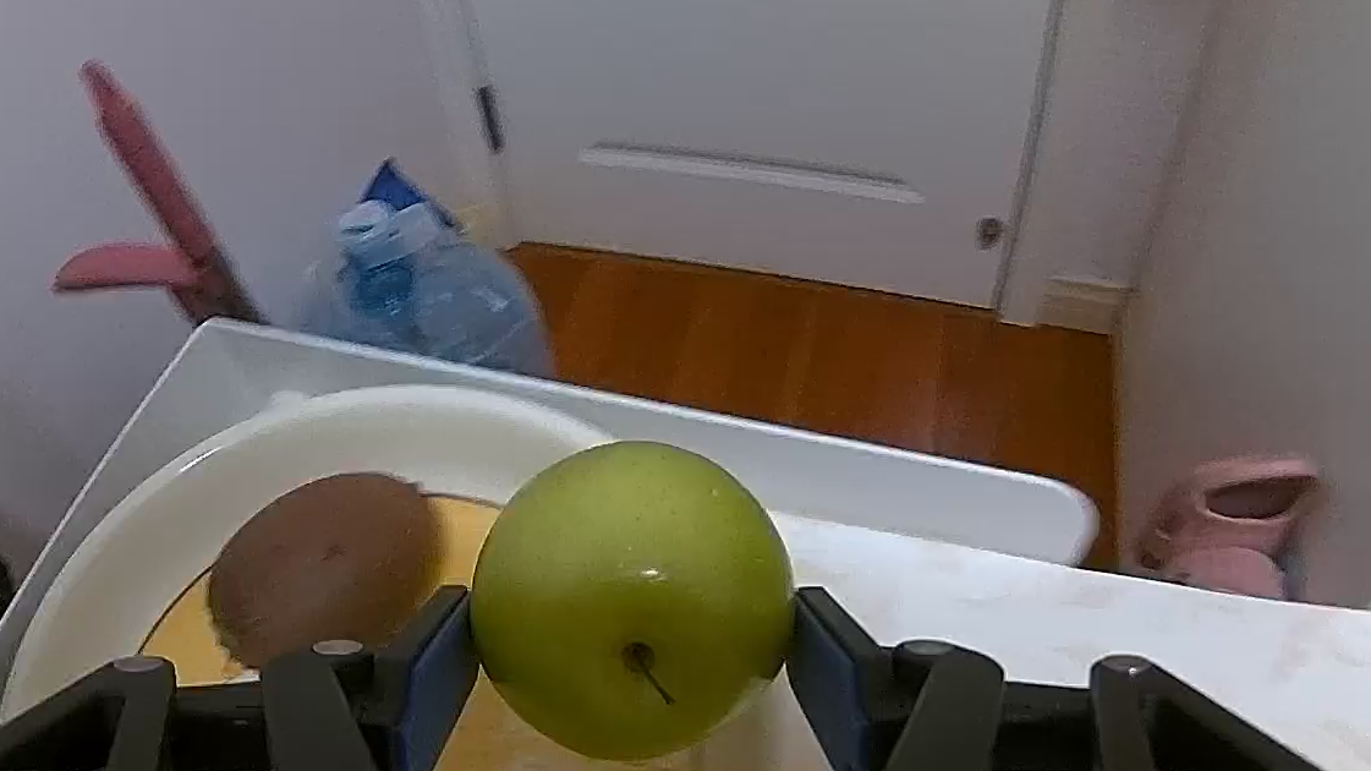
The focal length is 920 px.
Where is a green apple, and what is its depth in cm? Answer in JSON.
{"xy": [629, 589], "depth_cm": 11.5}
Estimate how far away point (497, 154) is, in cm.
134.9
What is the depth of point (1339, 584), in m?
0.459
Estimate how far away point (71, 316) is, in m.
0.714
